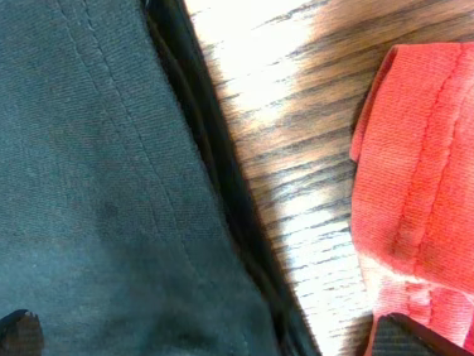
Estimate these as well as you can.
the black garment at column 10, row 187 relative to gripper: left: 6.4cm; up: 1.5cm; forward: 4.8cm
